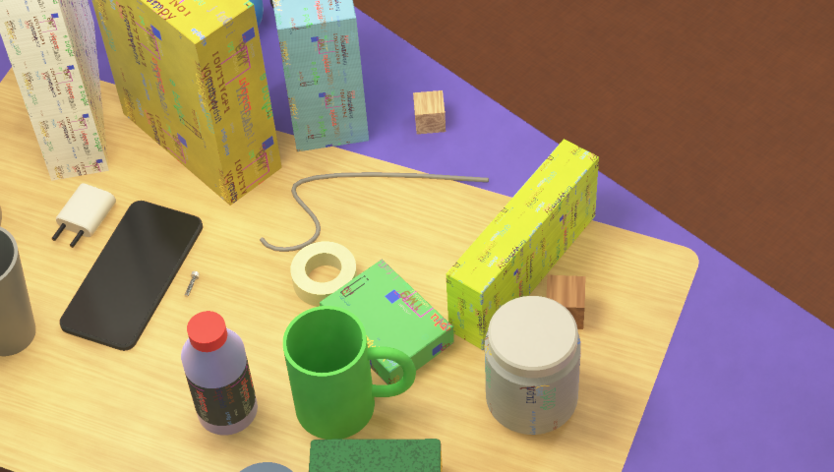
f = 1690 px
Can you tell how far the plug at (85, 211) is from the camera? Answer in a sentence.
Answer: I'd estimate 1.51 m.
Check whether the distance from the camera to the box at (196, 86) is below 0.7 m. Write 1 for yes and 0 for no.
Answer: 0
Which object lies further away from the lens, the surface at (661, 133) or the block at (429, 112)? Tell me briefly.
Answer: The surface at (661, 133), I'd say.
